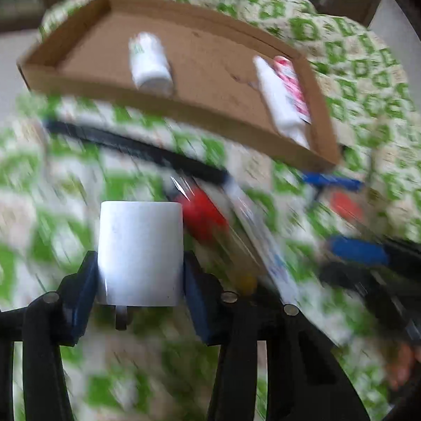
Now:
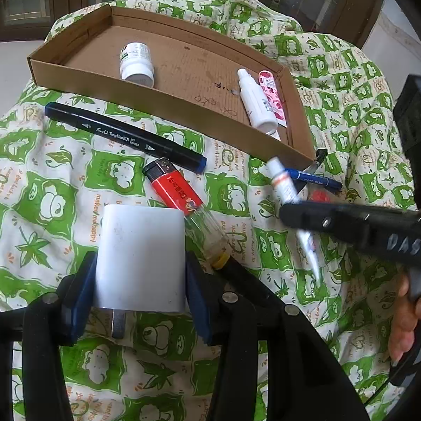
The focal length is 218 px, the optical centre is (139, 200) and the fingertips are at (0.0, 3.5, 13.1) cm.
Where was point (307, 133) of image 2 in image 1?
[331, 133]
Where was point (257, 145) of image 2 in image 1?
[282, 152]
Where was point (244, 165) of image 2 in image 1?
[267, 171]
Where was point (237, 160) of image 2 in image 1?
[260, 167]
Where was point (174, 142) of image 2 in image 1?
[194, 156]
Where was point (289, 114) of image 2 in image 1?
[311, 108]
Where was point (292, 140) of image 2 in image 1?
[316, 140]
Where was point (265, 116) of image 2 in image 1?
[288, 114]
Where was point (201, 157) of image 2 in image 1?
[223, 169]
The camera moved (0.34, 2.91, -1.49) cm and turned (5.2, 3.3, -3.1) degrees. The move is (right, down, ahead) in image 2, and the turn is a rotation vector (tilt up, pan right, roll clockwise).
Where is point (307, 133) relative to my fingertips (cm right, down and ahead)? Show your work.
Same point in image 1: (331, 133)
Lens distortion: large, but it mostly cancels out here
With the camera's turn undone = (331, 133) rotated by (-5.2, -3.3, 3.1) degrees = (309, 166)
Disparity in y = 166 − 133 = 33 px
Pixels from centre = 166 − 200 = -34 px
Depth = (focal length × move down − pixels from centre × move ahead) / disparity = (218 × 2.91 − (-34) × (-1.49)) / 33 = (634.38 − 50.66) / 33 = 583.72 / 33 = 17.7 cm
Right of the camera ≈ 18.5 cm
Down from the camera ≈ -7.4 cm
From the fingertips = (right, down, depth) − fingertips = (18.5, -7.4, 17.7) − (0.0, 3.5, 13.1) = (18.5, -10.9, 4.6) cm
Between the fingers? no
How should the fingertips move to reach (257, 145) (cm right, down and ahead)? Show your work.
Same point in image 1: (282, 152)
Lens distortion: large, but it mostly cancels out here
With the camera's turn undone = (282, 152) rotated by (-5.2, -3.3, 3.1) degrees = (265, 181)
Disparity in y = 181 − 145 = 36 px
Pixels from centre = 181 − 200 = -19 px
Depth = (focal length × move down − pixels from centre × move ahead) / disparity = (218 × 2.91 − (-19) × (-1.49)) / 36 = (634.38 − 28.31) / 36 = 606.07 / 36 = 16.8 cm
Right of the camera ≈ 10.5 cm
Down from the camera ≈ -4.9 cm
From the fingertips = (right, down, depth) − fingertips = (10.5, -4.9, 16.8) − (0.0, 3.5, 13.1) = (10.5, -8.4, 3.7) cm
Between the fingers? no
